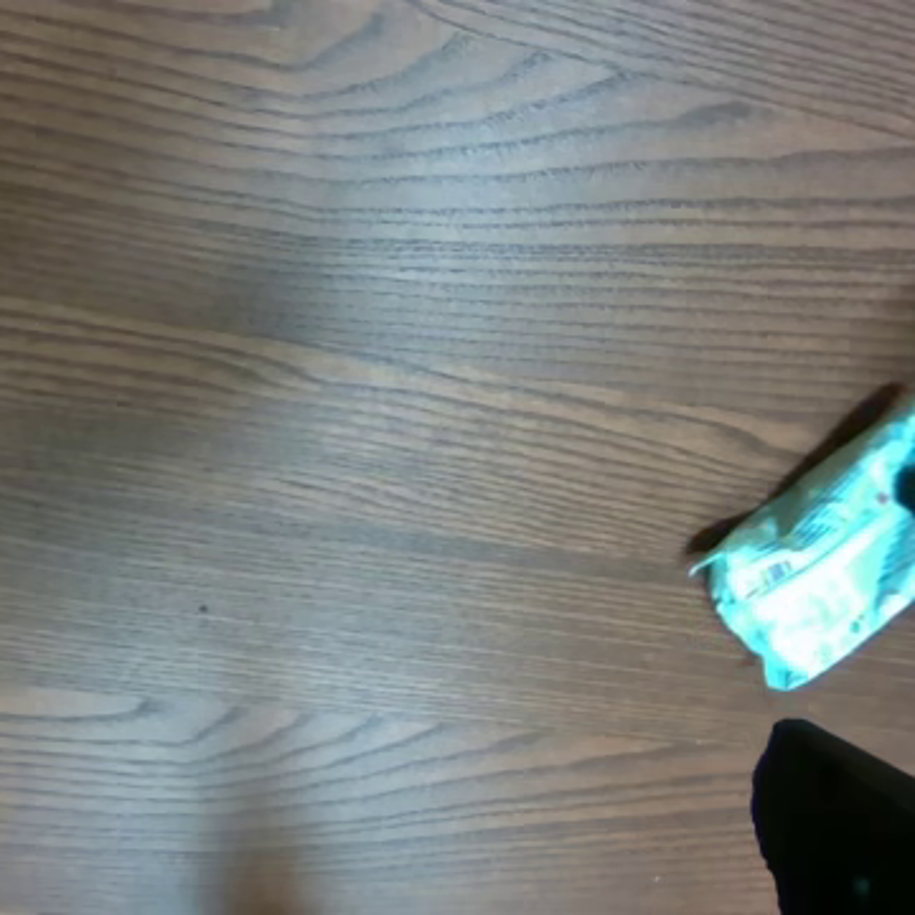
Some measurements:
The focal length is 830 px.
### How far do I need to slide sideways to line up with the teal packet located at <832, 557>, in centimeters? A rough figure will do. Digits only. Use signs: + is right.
20

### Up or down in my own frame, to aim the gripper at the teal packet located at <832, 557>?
down

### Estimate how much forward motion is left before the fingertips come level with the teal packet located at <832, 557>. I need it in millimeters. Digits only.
226

